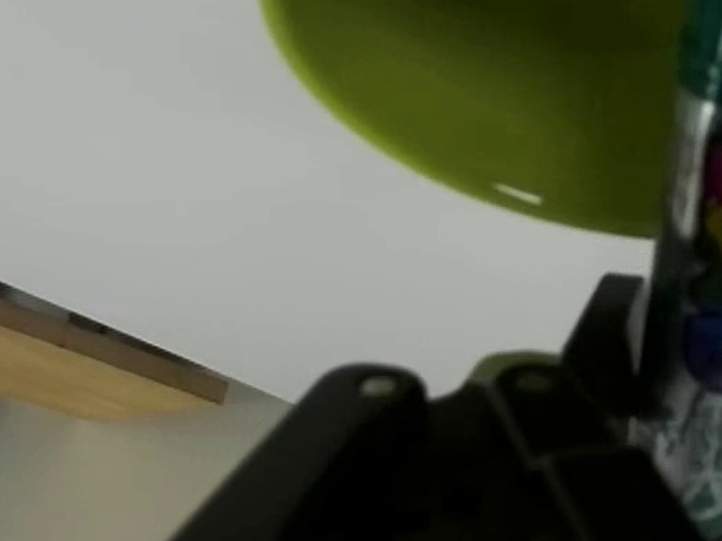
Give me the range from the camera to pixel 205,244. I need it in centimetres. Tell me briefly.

The distance between the lens and pixel 205,244 is 53.2 centimetres.

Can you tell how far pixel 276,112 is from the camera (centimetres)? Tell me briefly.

From where the picture was taken, pixel 276,112 is about 37.1 centimetres away.

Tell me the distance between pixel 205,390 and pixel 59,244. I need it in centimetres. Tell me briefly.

The direct distance between pixel 205,390 and pixel 59,244 works out to 75.1 centimetres.

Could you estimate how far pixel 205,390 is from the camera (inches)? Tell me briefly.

Pixel 205,390 is at a depth of 52.5 inches.

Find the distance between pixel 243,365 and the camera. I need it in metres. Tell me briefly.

Looking through the camera, pixel 243,365 is about 0.770 metres away.

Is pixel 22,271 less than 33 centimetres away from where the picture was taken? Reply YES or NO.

NO

